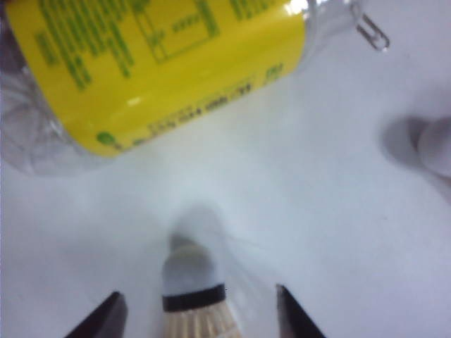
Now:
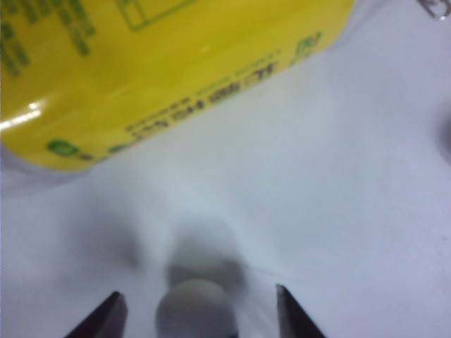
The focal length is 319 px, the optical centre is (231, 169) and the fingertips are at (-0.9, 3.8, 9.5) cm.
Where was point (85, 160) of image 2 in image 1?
[117, 149]
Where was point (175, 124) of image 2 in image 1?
[180, 125]
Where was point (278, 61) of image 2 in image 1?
[254, 82]
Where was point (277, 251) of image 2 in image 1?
[256, 227]
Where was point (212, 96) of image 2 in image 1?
[207, 105]
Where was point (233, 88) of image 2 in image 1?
[222, 100]
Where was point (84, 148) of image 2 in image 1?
[118, 140]
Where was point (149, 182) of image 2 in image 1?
[159, 170]
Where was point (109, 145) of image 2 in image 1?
[134, 138]
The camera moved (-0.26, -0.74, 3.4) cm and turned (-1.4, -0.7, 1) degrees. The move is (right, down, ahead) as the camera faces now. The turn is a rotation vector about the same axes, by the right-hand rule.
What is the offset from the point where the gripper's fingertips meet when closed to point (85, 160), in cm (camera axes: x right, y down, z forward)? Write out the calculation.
In image 1: (117, 149)
Lens distortion: small
With the camera's turn undone = (117, 149) rotated by (1.4, 0.7, -1) degrees = (121, 143)
Parallax in x = 121 - 85 = 36 px
Pixels from centre = 121 - 231 = -110 px
Depth = (focal length * move right - pixels from centre * move ahead) / parallax = (319 * (-0.26) - (-110) * 3.4) / 36 = (-82.94 - (-374)) / 36 = 291.06 / 36 = 8.1 cm
Right of the camera = (x - centre x) * depth / focal length = (85 - 231) * 8.1 / 319 = -3.7 cm
Down from the camera = (y - centre y) * depth / focal length = (160 - 169) * 8.1 / 319 = -0.2 cm
Offset = (right, down, depth) - fingertips = (-3.7, -0.2, 8.1) - (-0.9, 3.8, 9.5) = (-2.8, -4.0, -1.4) cm
Would the fingertips close on that exact spot? no
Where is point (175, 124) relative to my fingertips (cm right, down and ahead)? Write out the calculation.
In image 1: (180, 125)
Lens distortion: small
With the camera's turn undone = (180, 125) rotated by (1.4, 0.7, -1) degrees = (183, 118)
Parallax in x = 183 - 175 = 8 px, too small to triangulate
Estimated depth ≈ 9.3 cm
Right of the camera = (x - centre x) * depth / focal length = (175 - 231) * 9.3 / 319 = -1.6 cm
Down from the camera = (y - centre y) * depth / focal length = (124 - 169) * 9.3 / 319 = -1.3 cm
Offset = (right, down, depth) - fingertips = (-1.6, -1.3, 9.3) - (-0.9, 3.8, 9.5) = (-0.7, -5.1, -0.2) cm
Would the fingertips close on that exact spot? no
